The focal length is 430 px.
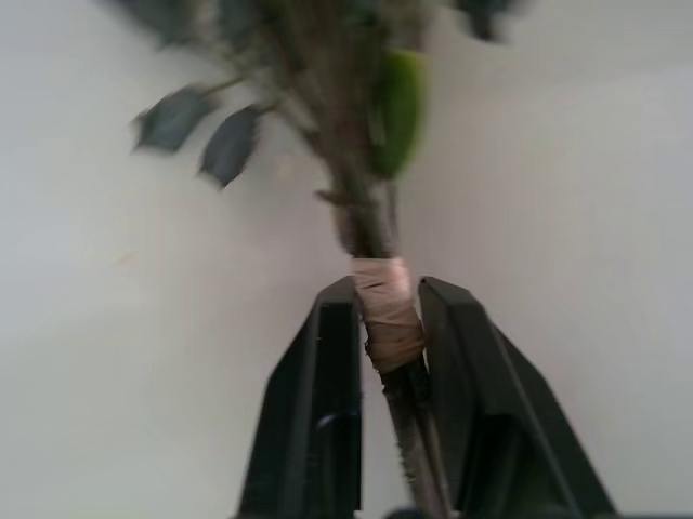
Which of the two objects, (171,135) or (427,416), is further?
(171,135)

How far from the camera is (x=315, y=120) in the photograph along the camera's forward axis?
0.293 ft

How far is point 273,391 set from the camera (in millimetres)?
67

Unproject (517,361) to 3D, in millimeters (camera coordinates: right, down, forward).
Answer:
(29, 17, 72)

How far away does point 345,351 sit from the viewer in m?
0.07

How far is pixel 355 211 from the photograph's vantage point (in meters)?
0.09

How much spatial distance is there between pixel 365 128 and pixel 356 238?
0.02 metres

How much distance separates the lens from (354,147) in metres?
0.09

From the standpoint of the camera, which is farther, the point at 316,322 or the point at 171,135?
the point at 171,135

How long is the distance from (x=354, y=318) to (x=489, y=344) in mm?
24

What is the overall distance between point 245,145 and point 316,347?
0.251ft

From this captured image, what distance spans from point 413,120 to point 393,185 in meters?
0.01

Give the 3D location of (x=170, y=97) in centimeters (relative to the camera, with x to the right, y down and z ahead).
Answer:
(-5.3, -5.0, 12.9)

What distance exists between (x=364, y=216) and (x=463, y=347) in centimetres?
3.5

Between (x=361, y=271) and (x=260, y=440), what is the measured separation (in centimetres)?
4.0

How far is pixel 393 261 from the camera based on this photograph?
91mm

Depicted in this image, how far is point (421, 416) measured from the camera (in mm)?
86

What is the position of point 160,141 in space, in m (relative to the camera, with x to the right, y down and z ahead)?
(-0.057, -0.037, 0.131)

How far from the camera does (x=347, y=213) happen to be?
0.299 feet

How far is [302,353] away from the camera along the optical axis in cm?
7.1
